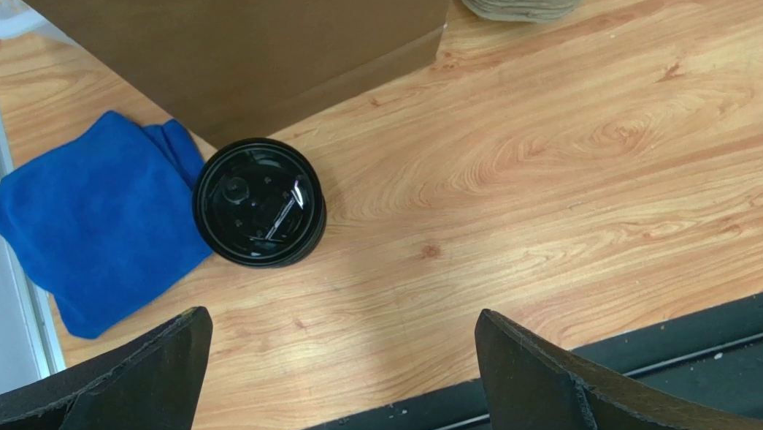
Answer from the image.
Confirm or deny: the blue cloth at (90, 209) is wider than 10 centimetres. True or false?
true

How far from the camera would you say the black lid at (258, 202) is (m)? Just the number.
0.344

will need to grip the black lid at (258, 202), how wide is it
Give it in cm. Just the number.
9.2

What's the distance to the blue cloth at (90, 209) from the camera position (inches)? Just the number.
15.6

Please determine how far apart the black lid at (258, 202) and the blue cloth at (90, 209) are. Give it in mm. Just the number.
161

